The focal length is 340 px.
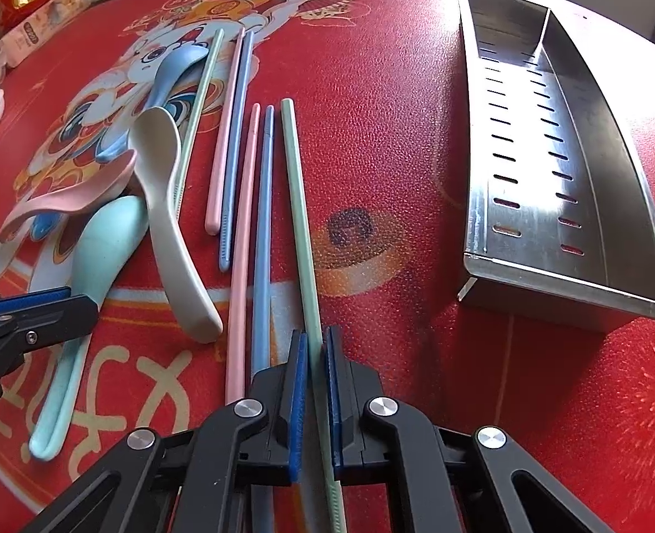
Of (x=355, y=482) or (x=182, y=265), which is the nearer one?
(x=355, y=482)

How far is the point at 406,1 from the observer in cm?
26.4

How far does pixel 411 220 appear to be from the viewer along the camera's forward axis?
151mm

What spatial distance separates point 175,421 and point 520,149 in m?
0.22

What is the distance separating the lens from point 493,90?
0.620 ft

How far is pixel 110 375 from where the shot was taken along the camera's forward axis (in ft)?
0.42

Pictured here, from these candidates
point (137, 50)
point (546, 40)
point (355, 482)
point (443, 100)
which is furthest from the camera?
point (137, 50)

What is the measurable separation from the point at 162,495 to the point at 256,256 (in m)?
0.10

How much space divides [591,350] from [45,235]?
0.32 meters

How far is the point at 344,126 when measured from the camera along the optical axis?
7.14 inches

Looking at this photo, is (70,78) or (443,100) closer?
(443,100)

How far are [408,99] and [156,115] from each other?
0.503 feet

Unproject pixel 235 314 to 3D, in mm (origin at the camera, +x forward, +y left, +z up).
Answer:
(133, 37, -19)

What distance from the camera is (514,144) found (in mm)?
167

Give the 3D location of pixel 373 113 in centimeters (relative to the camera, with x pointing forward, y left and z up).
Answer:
(18.5, -2.8, 8.9)

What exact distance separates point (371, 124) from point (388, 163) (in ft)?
0.10

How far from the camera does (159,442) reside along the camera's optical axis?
0.211 ft

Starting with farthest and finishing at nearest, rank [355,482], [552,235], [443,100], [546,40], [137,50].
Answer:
1. [137,50]
2. [546,40]
3. [443,100]
4. [552,235]
5. [355,482]

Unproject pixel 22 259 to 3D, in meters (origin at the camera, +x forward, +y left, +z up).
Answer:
(0.165, 0.208, 0.003)

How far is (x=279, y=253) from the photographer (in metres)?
0.15

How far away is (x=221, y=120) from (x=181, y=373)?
144 millimetres

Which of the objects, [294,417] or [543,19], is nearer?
[294,417]

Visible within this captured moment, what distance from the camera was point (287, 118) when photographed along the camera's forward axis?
18.0 centimetres
